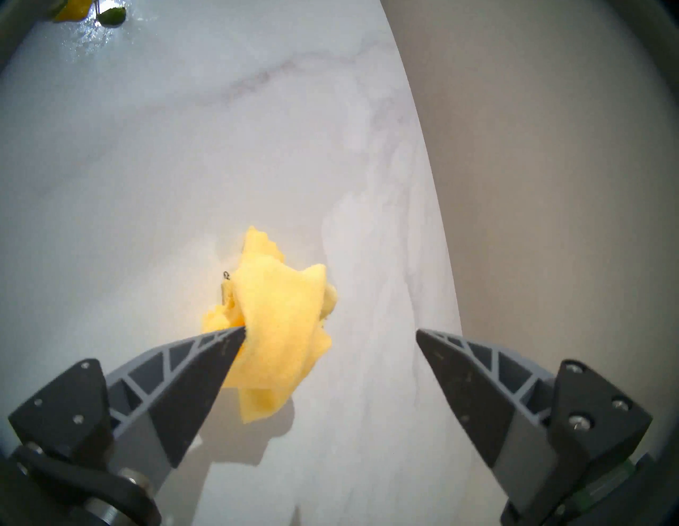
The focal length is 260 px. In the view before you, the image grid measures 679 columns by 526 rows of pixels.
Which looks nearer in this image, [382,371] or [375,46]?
[382,371]

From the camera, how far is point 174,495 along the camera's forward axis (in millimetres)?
123

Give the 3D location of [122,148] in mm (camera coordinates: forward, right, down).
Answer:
(132, -126, -66)

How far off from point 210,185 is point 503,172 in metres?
0.804

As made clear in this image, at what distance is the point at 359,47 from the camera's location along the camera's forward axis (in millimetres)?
421

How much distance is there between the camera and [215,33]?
0.615ft

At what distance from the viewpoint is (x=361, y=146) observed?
1.215 feet

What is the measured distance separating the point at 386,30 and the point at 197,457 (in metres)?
0.870

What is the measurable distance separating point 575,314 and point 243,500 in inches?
37.55

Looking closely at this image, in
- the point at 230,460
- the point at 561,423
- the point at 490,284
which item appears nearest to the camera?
the point at 561,423

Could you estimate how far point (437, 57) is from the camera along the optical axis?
0.697 meters

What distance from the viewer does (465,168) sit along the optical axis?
0.755 m

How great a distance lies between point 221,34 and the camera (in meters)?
0.193

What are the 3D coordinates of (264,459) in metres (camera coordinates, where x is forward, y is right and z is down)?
(0.180, -0.055, 0.155)

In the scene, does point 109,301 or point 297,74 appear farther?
point 297,74

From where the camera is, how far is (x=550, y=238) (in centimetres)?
67.2

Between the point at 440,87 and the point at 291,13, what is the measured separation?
2.043 feet

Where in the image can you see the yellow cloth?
(278,323)
